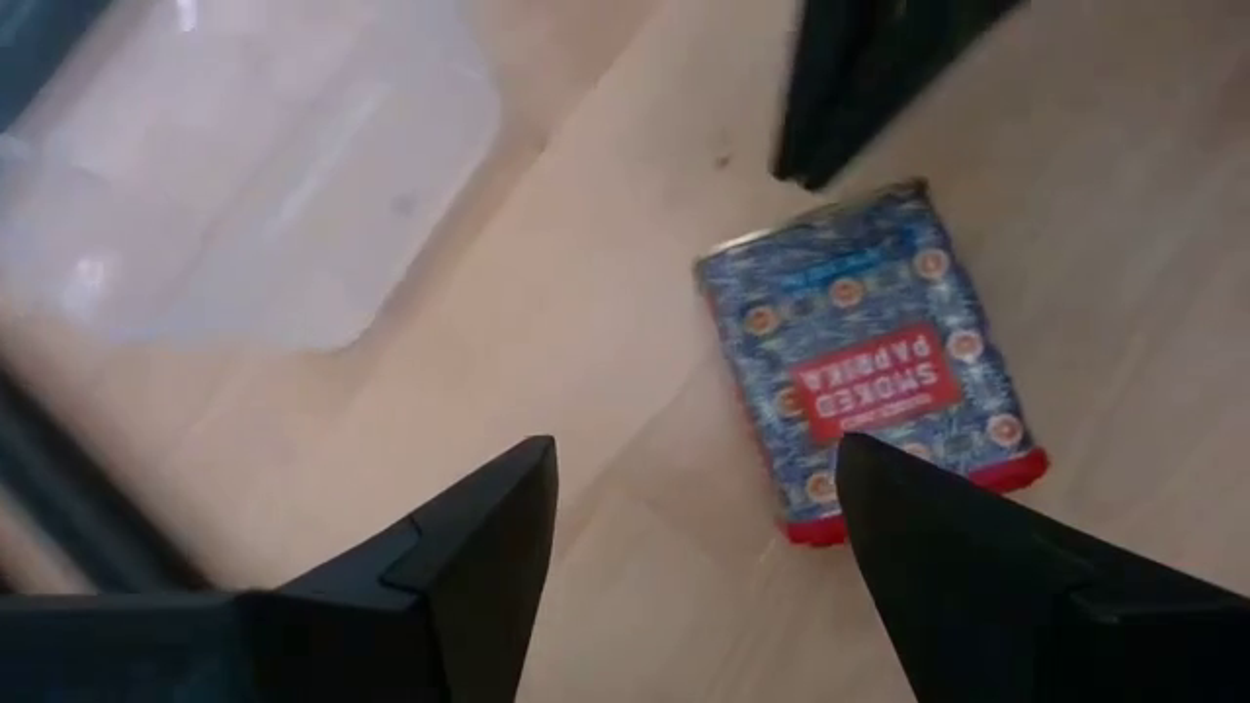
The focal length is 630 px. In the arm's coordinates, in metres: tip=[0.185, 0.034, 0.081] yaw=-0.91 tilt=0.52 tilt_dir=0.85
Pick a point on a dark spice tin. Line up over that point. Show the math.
Dark spice tin: at (844, 303)
Spot straight below the gripper: (695, 465)
Gap right in the picture ≈ 0.039 m
Gap up in the picture ≈ 0.041 m
Picture right, in the arm's axes = (cos(yaw), sin(yaw)) = (cos(-0.91), sin(-0.91)) = (0.614, -0.790)
Picture up, in the arm's axes = (-sin(yaw), cos(yaw)) = (0.790, 0.614)
Move = gap right · picture right + gap up · picture up = 0.039 · (0.614, -0.790) + 0.041 · (0.790, 0.614) = (0.056, -0.006) m
Target = tip + move = (0.185, 0.034) + (0.056, -0.006) = (0.241, 0.028) m
Length of the move = √(0.056² + (-0.006)²) = 0.056 m
Already lined up (within 0.02 m)? 0.056 ≥ 0.02, so no
